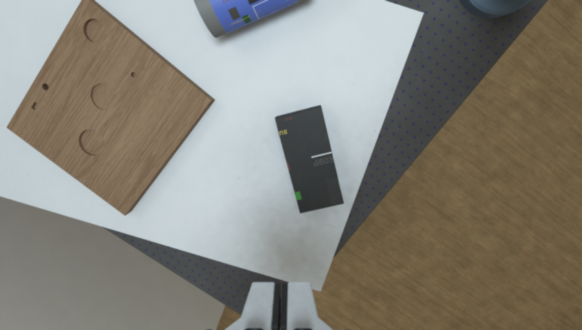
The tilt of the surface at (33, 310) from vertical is 0°.
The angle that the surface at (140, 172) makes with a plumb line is 90°.
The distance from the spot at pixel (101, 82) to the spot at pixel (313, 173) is 11 inches.
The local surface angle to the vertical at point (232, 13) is 48°.
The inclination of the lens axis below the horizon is 76°.
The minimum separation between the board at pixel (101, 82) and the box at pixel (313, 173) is 3 inches.
